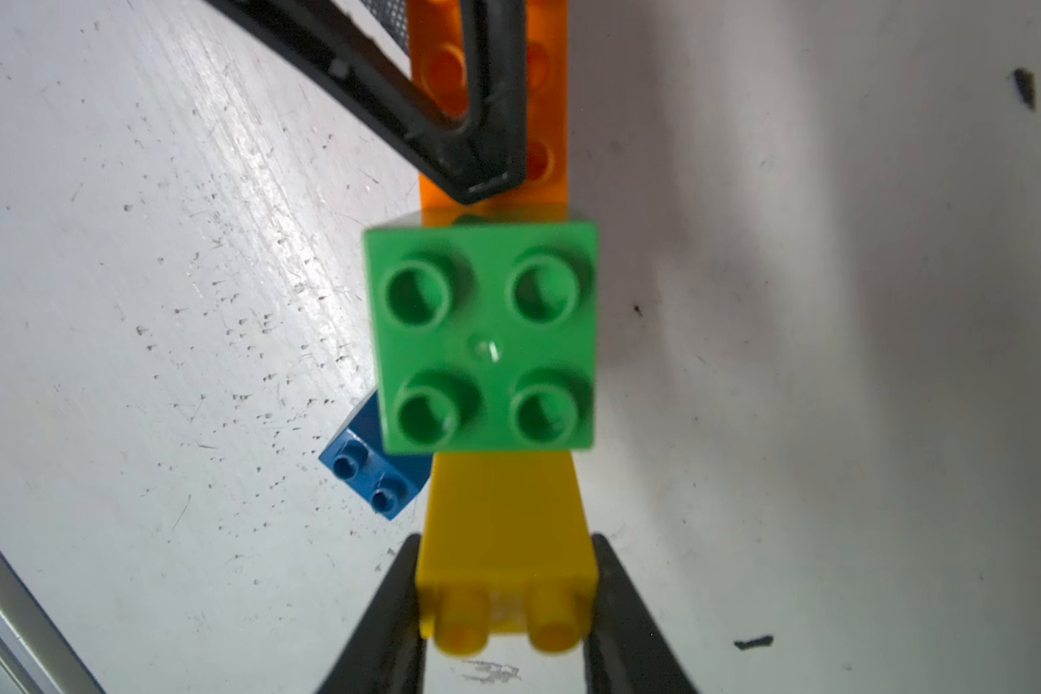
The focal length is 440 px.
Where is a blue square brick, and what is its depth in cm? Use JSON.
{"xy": [387, 479], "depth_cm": 14.6}
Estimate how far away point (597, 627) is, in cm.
7.4
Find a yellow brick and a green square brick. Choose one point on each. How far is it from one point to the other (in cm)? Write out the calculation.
Yellow brick: pixel (505, 572), depth ≈ 7.3 cm
Green square brick: pixel (509, 330), depth ≈ 6.6 cm
Offset in the image plane ≈ 3.8 cm
Depth offset = 7.3 − 6.6 = 0.7 cm
Total distance = √(offset in the image plane² + depth offset²) = √(3.8² + 0.7²) = 3.9 cm
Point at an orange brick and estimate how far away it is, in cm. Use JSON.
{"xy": [549, 63], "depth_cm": 8.2}
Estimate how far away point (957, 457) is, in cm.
16.9
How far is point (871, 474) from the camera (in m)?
0.17
